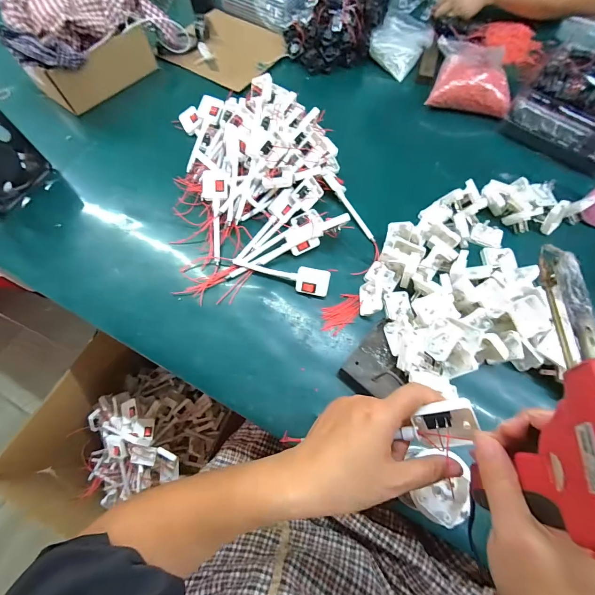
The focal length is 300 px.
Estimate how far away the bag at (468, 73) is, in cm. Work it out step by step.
Edges: (430, 90), (510, 104)
True size ≈ 16.7 cm
Apparent size = sqrt((510 - 430)^2 + (104 - 90)^2) = 81 px
Distance from the camera = focal length * true size / apparent size = 300 * 16.7 / 81 = 61.9 cm
